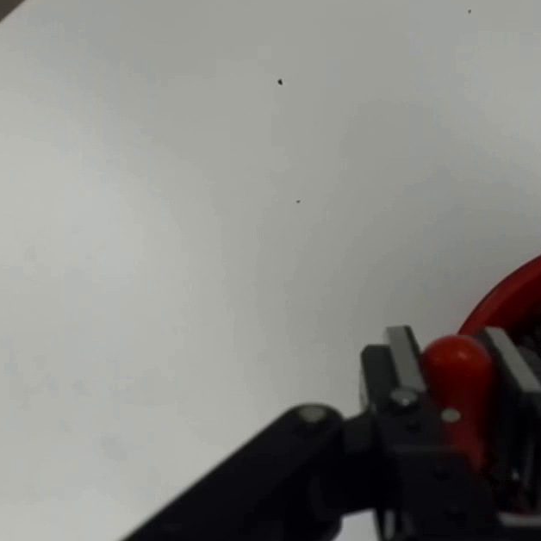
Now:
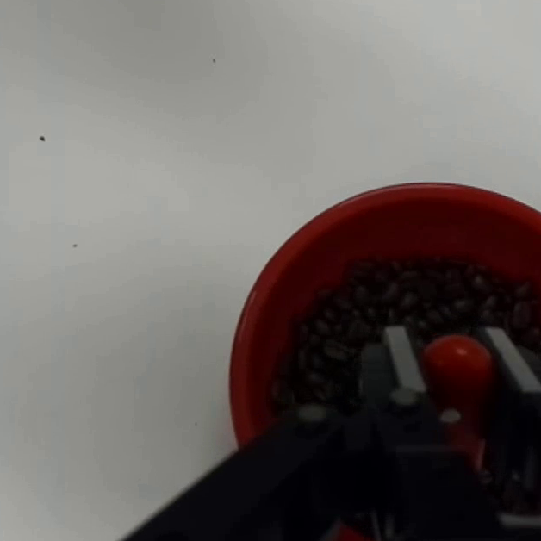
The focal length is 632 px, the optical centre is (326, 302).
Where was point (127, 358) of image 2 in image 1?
[331, 316]
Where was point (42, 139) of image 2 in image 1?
[283, 74]
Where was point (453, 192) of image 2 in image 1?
out of view
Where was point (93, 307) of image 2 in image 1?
[308, 259]
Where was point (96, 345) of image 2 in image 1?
[306, 296]
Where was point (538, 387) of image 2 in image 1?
on the gripper
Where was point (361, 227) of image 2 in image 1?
out of view
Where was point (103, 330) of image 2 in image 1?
[314, 284]
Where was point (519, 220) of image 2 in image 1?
out of view
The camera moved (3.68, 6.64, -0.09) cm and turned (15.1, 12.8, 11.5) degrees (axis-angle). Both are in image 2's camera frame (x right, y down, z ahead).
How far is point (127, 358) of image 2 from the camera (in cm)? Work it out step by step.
In image 1: (331, 316)
Lens distortion: small
With the camera's turn undone = (331, 316) rotated by (-15.1, -12.8, -11.5) degrees = (205, 503)
Disparity in y = 503 − 358 = 145 px
Pixels from centre = 503 − 302 = 201 px
Depth = (focal length × move down − pixels from centre × move ahead) / disparity = (632 × 6.64 − 201 × (-0.09)) / 145 = (4196.48 − (-18.09)) / 145 = 4214.57 / 145 = 29.1 cm
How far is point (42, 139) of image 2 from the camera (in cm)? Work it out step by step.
In image 1: (283, 74)
Lens distortion: small
With the camera's turn undone = (283, 74) rotated by (-15.1, -12.8, -11.5) degrees = (115, 270)
Disparity in y = 270 − 139 = 131 px
Pixels from centre = 270 − 302 = -32 px
Depth = (focal length × move down − pixels from centre × move ahead) / disparity = (632 × 6.64 − (-32) × (-0.09)) / 131 = (4196.48 − 2.88) / 131 = 4193.6 / 131 = 32.0 cm
